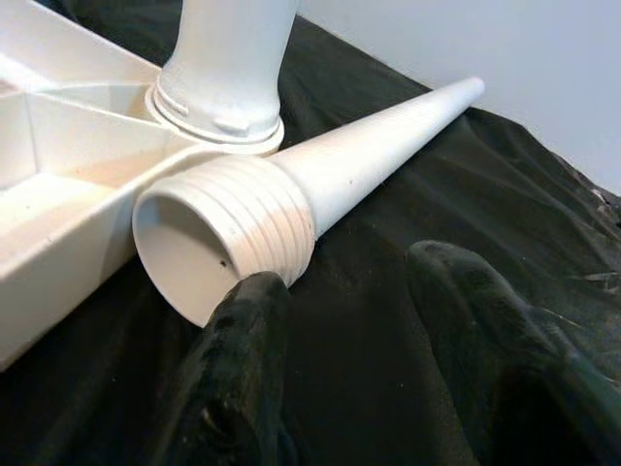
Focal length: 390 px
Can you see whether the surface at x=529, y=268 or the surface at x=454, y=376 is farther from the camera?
surface at x=529, y=268

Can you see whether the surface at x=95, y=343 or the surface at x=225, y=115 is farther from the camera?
surface at x=225, y=115

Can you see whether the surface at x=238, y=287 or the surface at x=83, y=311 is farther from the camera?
surface at x=83, y=311

